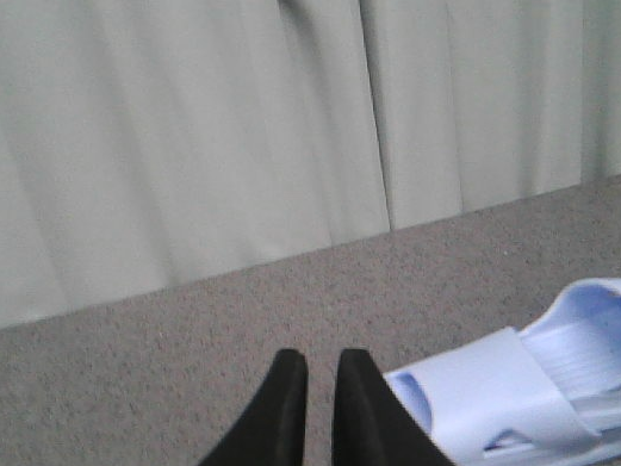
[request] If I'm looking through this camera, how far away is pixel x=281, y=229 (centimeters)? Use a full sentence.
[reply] From where the picture was taken, pixel x=281, y=229 is about 63.5 cm away.
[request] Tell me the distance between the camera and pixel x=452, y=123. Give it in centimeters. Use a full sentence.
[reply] The distance from the camera to pixel x=452, y=123 is 64.7 cm.
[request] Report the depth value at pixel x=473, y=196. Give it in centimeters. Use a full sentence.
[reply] The distance between the camera and pixel x=473, y=196 comes out to 70.9 cm.
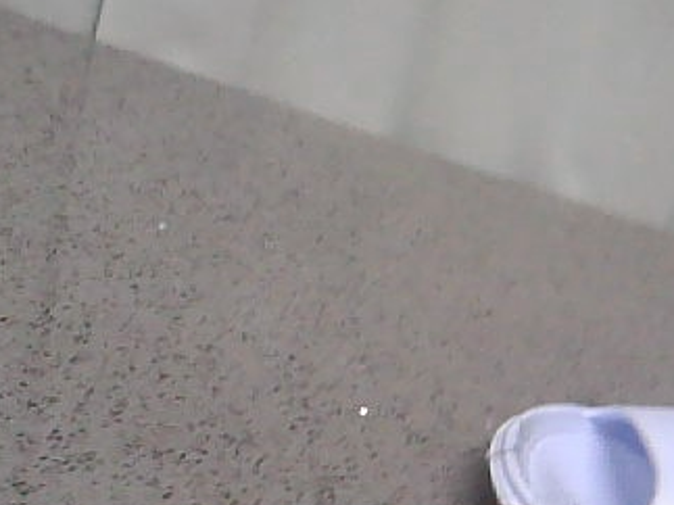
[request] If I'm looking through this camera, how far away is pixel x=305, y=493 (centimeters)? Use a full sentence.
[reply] From where the picture was taken, pixel x=305, y=493 is about 33.2 cm away.
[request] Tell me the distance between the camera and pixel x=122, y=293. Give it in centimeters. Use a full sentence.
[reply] The distance from the camera to pixel x=122, y=293 is 40.0 cm.
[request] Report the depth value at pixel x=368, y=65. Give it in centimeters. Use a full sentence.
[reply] The distance between the camera and pixel x=368, y=65 comes out to 60.8 cm.
